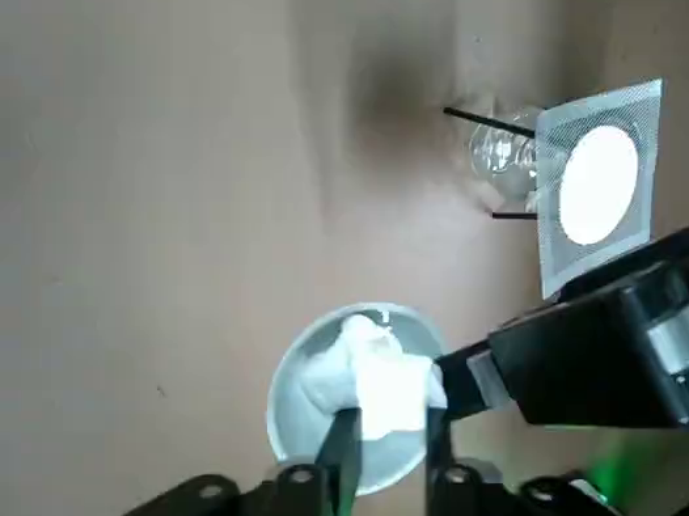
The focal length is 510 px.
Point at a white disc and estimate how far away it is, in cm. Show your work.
Pixel: (597, 186)
Opposite edges: (579, 242), (617, 127)
Span in pixels = √((617 - 579)² + (242 - 127)²) = 121 px
Actual span ≈ 7.9 cm
Distance = focal length · actual span / span in pixels = 510 · 7.9 / 121 = 33.3 cm
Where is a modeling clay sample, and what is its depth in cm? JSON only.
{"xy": [343, 366], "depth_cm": 15.2}
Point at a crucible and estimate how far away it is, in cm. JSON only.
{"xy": [290, 411], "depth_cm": 18.2}
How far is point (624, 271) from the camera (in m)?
0.17
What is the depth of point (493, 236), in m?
0.47
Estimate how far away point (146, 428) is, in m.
0.36
